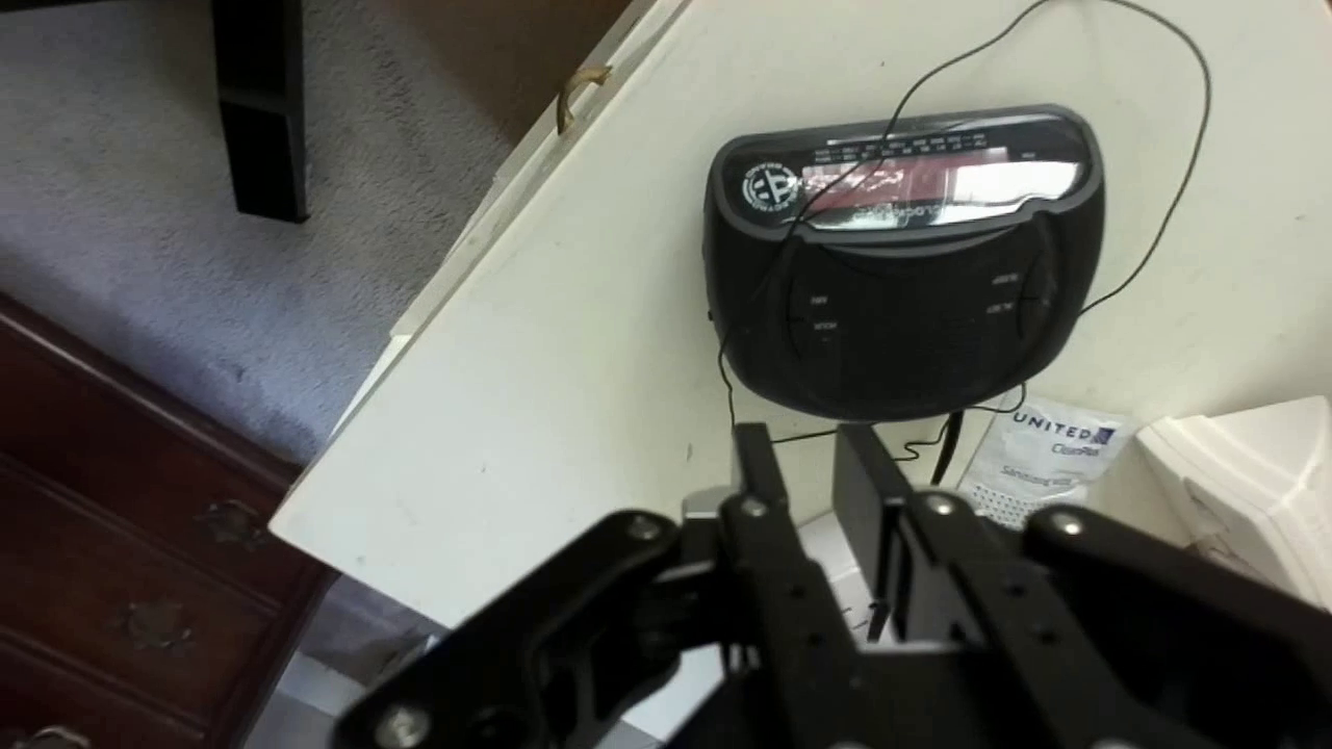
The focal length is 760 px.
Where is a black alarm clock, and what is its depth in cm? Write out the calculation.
Position in the image: (903, 246)
Edges: (708, 290), (1099, 248)
Span in the image = sqrt((1099 - 708)**2 + (290 - 248)**2) = 393 px
Physical span ~ 13.6 cm
Depth = focal length * physical span / span in the image = 760 * 13.6 / 393 = 26.3 cm
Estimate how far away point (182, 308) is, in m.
1.05
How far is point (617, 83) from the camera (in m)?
0.28
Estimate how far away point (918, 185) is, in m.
0.26
